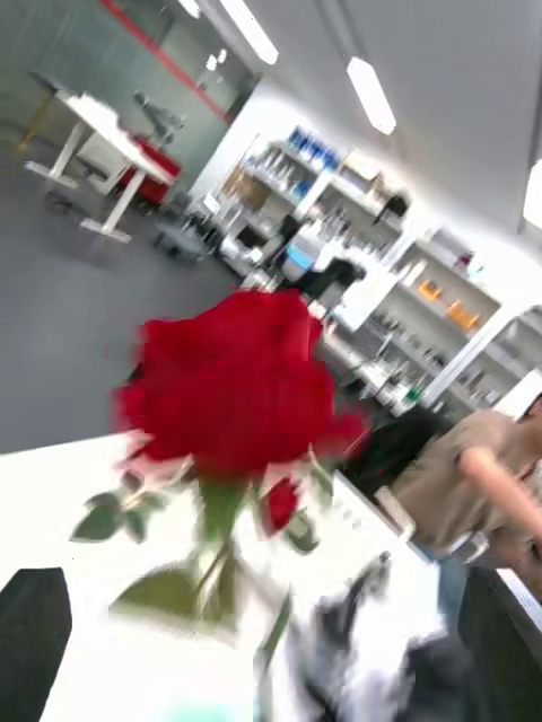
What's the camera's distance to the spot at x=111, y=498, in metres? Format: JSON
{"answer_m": 0.618}
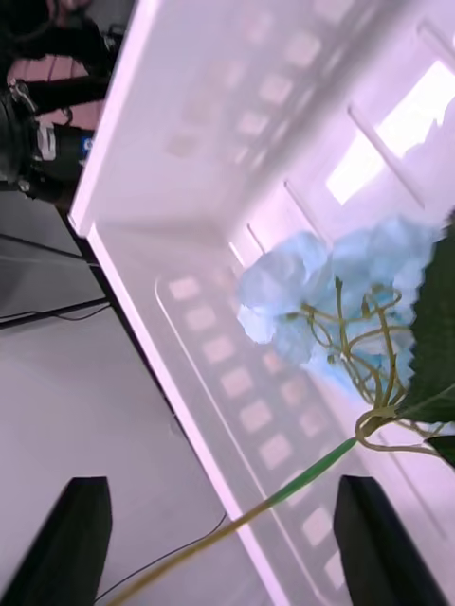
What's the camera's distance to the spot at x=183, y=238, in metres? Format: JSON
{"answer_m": 0.288}
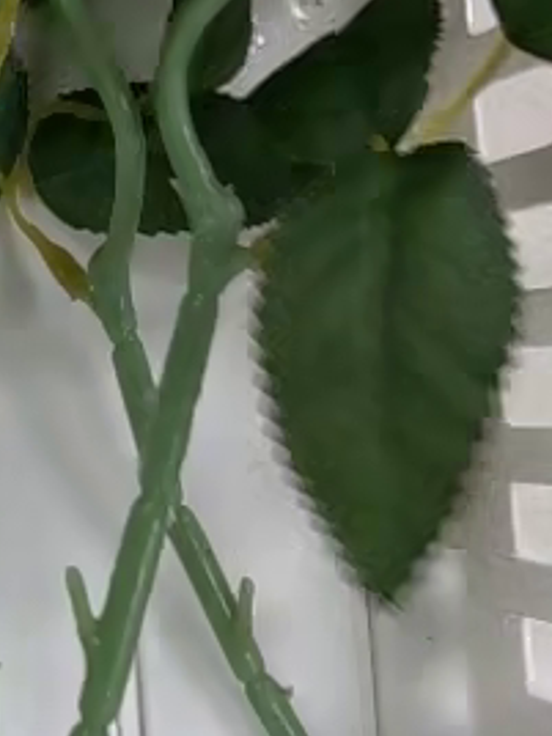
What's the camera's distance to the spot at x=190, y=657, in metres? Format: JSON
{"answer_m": 0.199}
